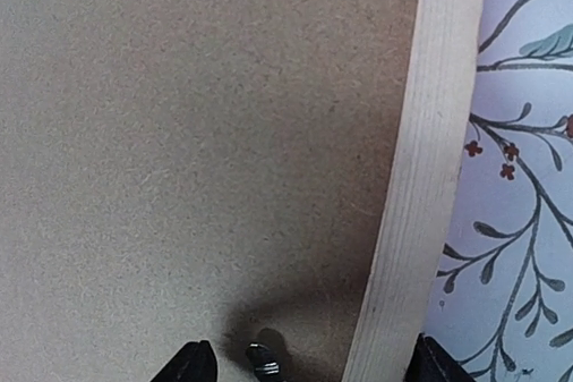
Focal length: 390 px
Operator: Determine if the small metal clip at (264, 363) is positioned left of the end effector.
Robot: Yes.
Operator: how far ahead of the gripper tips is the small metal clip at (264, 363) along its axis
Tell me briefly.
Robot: 0.6 cm more.
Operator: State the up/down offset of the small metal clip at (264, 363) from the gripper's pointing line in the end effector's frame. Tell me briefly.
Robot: Offset is 1.0 cm down.
